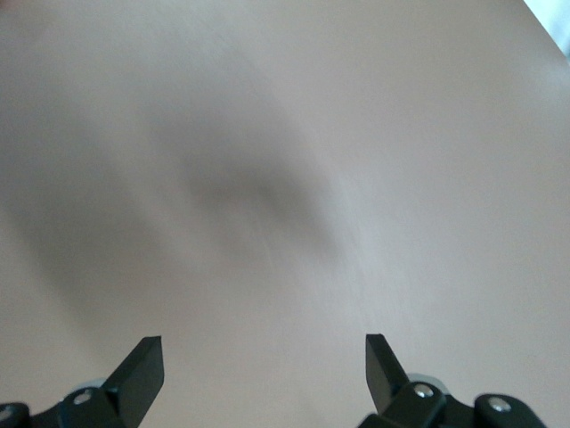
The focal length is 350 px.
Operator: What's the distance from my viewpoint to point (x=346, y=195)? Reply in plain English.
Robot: Roughly 12.7 in from the viewpoint.
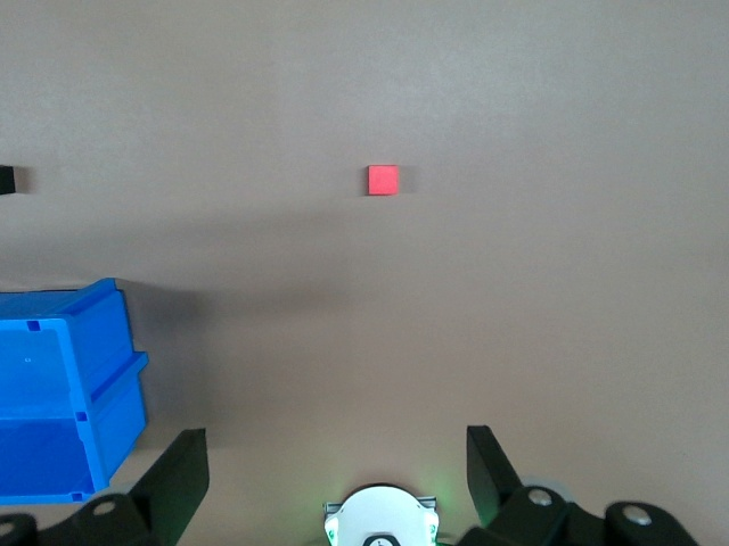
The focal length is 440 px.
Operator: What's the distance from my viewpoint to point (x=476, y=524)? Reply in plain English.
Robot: Roughly 29.1 in from the viewpoint.
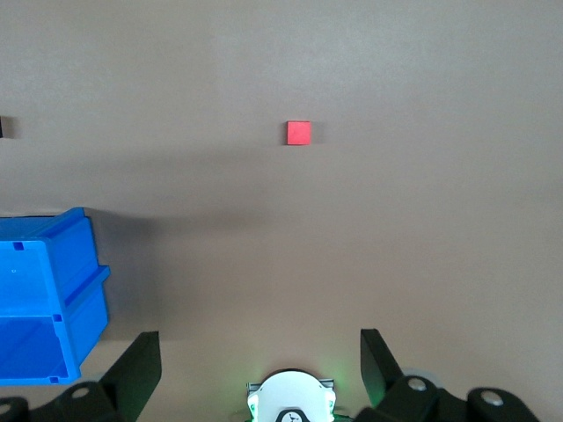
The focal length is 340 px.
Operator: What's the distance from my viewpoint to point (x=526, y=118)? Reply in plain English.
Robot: Roughly 21.8 in from the viewpoint.
